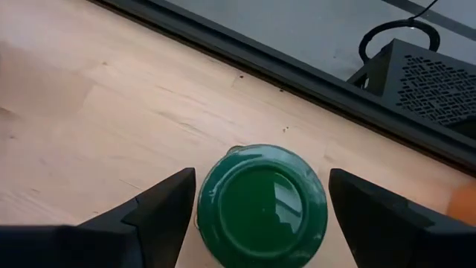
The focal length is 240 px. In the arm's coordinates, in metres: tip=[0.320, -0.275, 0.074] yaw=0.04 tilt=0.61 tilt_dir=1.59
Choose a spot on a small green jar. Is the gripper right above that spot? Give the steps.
Small green jar: at (262, 205)
Going straight down, the gripper lands at: (262, 176)
Error right in the image ≈ -0.003 m
Error up in the image ≈ -0.012 m
Image right, in the arm's axes = (cos(yaw), sin(yaw)) = (cos(0.04), sin(0.04)) = (0.999, 0.040)
Image up, in the arm's axes = (-sin(yaw), cos(yaw)) = (-0.040, 0.999)
Move = error right * image right + error up * image up = -0.003 * (0.999, 0.040) + (-0.012) * (-0.040, 0.999) = (-0.003, -0.012) m
New position = tip + move = (0.320, -0.275) + (-0.003, -0.012) = (0.317, -0.287) m
Distance to move = sqrt((-0.003)^2 + (-0.012)^2) = 0.012 m
Lined up (within 0.02 m)? 0.012 < 0.02, so yes
